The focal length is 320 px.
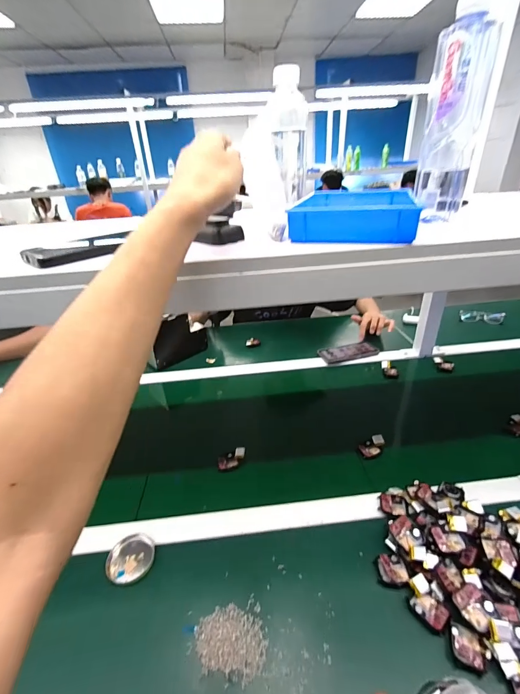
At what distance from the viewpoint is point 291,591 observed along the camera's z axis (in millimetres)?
426

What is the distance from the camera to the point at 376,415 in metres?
1.127

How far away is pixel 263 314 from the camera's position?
3.954ft

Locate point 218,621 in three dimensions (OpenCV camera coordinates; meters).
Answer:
(-0.052, 0.344, 0.401)

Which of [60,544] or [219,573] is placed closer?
[60,544]

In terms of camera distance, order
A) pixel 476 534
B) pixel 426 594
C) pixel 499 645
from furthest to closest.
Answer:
pixel 476 534 → pixel 426 594 → pixel 499 645

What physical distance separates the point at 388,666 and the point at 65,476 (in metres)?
0.445

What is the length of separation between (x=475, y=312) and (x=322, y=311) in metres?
0.520

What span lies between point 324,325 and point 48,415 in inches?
40.87

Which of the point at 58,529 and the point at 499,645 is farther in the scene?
the point at 499,645

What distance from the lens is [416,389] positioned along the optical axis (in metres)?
0.969

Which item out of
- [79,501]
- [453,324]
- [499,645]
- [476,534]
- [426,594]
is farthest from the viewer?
[453,324]

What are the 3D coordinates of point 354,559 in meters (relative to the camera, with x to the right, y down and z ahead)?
(0.136, 0.305, 0.459)

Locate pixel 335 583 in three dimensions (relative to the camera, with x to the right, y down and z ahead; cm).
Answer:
(10.2, 32.1, 43.4)

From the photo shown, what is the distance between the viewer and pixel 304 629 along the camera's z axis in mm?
388

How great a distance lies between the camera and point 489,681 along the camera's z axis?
1.143 feet

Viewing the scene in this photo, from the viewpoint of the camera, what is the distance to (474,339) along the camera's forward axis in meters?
1.121

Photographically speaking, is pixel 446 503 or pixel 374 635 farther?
pixel 446 503

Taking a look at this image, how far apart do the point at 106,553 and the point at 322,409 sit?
0.873 m

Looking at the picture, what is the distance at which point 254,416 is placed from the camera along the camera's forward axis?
1.207m

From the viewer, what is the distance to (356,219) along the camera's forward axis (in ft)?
1.156

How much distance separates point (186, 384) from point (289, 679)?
2.607ft

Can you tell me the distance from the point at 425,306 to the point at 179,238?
2.619ft
